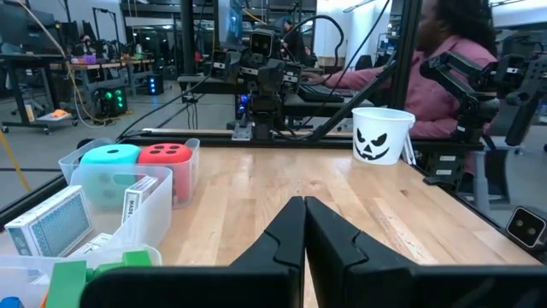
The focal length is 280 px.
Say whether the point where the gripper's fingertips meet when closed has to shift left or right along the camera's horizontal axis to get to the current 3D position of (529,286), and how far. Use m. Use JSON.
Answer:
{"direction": "right", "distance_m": 0.022}

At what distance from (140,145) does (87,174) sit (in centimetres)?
34.1

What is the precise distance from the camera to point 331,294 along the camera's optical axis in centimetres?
7.1

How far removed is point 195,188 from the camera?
513 mm

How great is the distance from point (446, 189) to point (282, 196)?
1.081ft

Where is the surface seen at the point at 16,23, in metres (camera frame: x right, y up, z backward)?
(-3.076, 1.587, -3.271)

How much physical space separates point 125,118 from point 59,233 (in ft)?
13.726

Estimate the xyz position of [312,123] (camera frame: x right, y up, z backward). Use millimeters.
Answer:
(141, 130, -1072)

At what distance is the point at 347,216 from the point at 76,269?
35.8 cm

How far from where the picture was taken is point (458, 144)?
792mm

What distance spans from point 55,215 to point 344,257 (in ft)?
1.224

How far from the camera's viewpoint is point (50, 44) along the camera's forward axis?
3.500m

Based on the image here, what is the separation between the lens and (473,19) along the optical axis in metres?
0.860

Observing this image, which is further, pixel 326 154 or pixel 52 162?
pixel 52 162

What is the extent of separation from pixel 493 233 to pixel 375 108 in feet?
1.342

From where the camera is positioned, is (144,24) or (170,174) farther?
(144,24)

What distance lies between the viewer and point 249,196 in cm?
49.4

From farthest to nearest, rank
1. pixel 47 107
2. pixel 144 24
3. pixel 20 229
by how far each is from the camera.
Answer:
pixel 144 24, pixel 47 107, pixel 20 229

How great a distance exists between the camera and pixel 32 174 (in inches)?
97.76

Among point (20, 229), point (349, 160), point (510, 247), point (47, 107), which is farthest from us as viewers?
point (47, 107)

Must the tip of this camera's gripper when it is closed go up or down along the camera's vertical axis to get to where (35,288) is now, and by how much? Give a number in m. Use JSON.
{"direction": "down", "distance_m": 0.094}

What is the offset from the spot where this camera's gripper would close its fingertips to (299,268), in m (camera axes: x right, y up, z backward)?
(-0.005, -0.005, 0.050)

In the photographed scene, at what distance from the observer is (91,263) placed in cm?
23.0

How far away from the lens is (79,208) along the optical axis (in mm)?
354

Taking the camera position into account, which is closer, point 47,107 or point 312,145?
point 312,145

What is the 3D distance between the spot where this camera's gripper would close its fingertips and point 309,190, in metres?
0.420

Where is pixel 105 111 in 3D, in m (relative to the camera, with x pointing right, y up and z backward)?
(-2.421, 0.648, -3.912)
